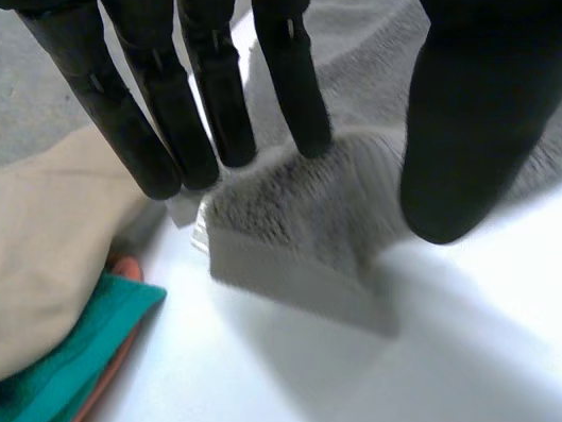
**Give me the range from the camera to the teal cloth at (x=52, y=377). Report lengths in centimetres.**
around 23 centimetres

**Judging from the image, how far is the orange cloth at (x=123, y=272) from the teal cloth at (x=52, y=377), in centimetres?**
around 10 centimetres

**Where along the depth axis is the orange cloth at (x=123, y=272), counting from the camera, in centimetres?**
around 32 centimetres

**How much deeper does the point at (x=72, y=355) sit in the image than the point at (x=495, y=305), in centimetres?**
around 8 centimetres

